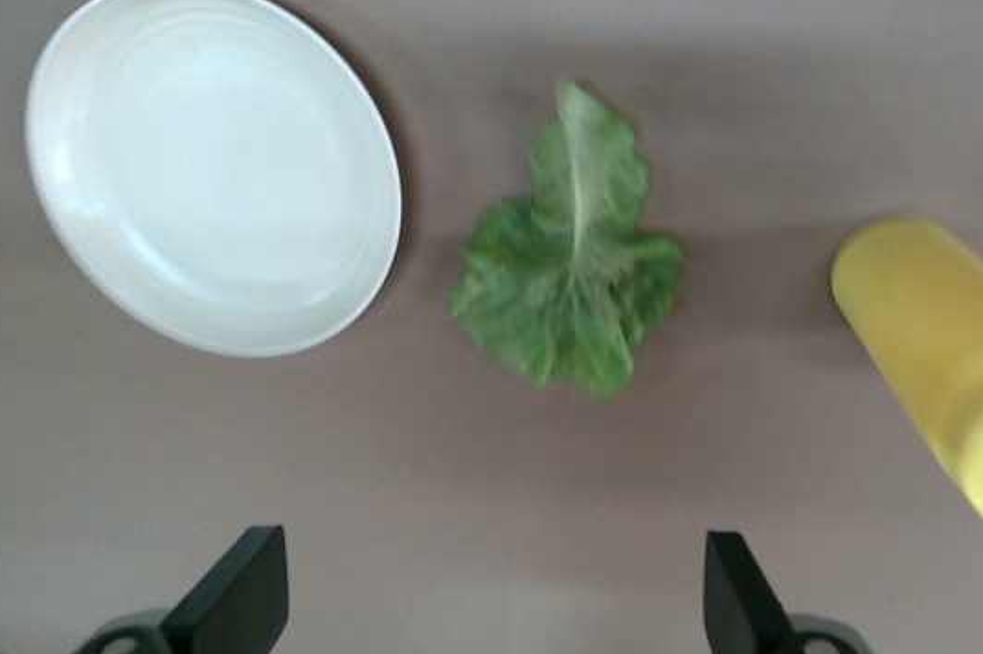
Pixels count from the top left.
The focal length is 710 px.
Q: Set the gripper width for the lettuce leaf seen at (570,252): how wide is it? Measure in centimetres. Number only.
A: 10.9
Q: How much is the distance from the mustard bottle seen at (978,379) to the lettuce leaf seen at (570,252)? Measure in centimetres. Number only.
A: 19.6
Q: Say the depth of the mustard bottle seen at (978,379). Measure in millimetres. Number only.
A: 239
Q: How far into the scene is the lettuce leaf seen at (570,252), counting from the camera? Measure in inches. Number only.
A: 14.7
